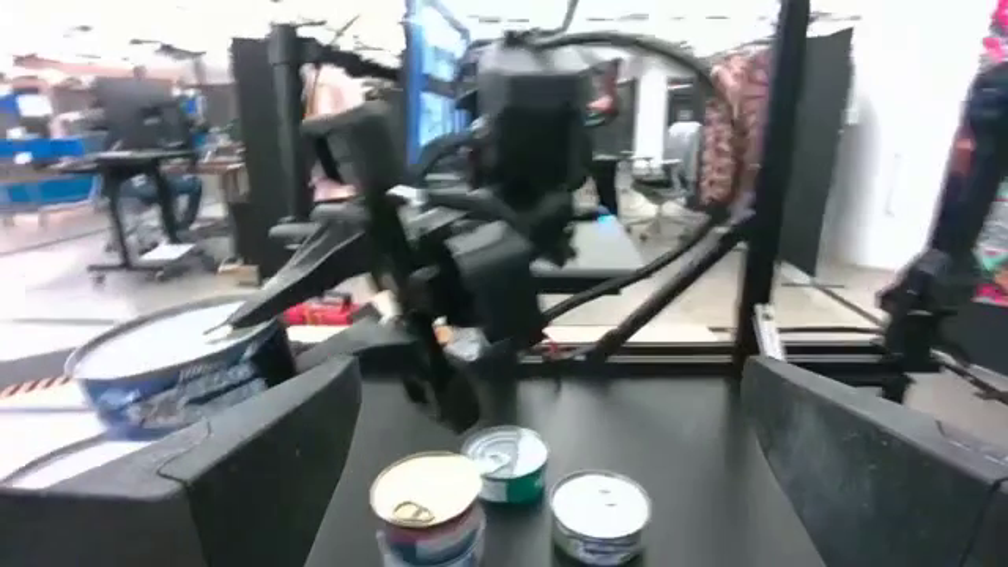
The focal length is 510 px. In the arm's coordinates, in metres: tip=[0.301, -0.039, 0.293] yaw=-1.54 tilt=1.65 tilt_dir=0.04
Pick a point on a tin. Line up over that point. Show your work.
Tin: at (159, 372)
Going straight down, the gripper lands: below the image
Error right in the image ~ -0.148 m
Error up in the image ~ 0.081 m
Image right, in the arm's axes = (cos(yaw), sin(yaw)) = (cos(-1.54), sin(-1.54)) = (0.031, -1.000)
Image up, in the arm's axes = (-sin(yaw), cos(yaw)) = (1.000, 0.031)
Move = error right * image right + error up * image up = -0.148 * (0.031, -1.000) + 0.081 * (1.000, 0.031) = (0.076, 0.151) m
Target = tip + move = (0.301, -0.039) + (0.076, 0.151) = (0.377, 0.112) m
Length of the move = sqrt(0.076**2 + 0.151**2) = 0.169 m
Lined up to begin with (within 0.02 m)? 0.169 >= 0.02, so no
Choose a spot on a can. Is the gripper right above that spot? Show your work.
Can: at (600, 503)
Going straight down, the gripper lands: below the image
Error right in the image ~ 0.073 m
Error up in the image ~ 0.278 m
Image right, in the arm's axes = (cos(yaw), sin(yaw)) = (cos(-1.54), sin(-1.54)) = (0.031, -1.000)
Image up, in the arm's axes = (-sin(yaw), cos(yaw)) = (1.000, 0.031)
Move = error right * image right + error up * image up = 0.073 * (0.031, -1.000) + 0.278 * (1.000, 0.031) = (0.280, -0.064) m
Target = tip + move = (0.301, -0.039) + (0.280, -0.064) = (0.581, -0.103) m
Length of the move = sqrt(0.280**2 + (-0.064)**2) = 0.287 m
Lined up (within 0.02 m)? 0.287 >= 0.02, so no
